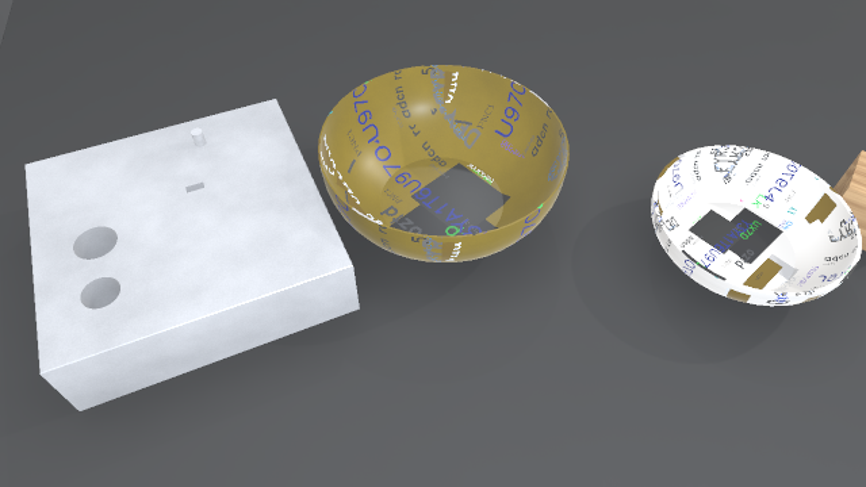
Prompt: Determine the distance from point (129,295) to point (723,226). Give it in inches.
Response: 13.7 in

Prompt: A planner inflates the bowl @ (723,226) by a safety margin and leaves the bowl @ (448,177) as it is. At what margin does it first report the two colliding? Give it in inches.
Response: 2.2 in

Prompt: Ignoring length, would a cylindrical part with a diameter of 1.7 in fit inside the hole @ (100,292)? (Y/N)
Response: N

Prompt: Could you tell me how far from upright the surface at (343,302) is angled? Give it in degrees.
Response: 0°

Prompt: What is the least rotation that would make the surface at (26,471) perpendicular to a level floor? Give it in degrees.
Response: 90°

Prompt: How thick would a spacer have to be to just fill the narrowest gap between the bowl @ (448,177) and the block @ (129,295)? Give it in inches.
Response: 0.2 in

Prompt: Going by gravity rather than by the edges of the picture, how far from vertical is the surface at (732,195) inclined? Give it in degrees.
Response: 57°

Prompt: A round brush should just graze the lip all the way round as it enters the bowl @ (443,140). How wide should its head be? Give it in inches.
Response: 5.7 in

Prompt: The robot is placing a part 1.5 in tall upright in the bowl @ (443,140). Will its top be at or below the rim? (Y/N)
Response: Y

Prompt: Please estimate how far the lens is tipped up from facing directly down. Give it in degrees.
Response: 38°

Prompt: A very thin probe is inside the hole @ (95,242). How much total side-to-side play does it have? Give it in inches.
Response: 0.9 in

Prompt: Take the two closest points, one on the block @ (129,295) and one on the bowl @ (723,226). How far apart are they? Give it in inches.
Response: 6.9 in

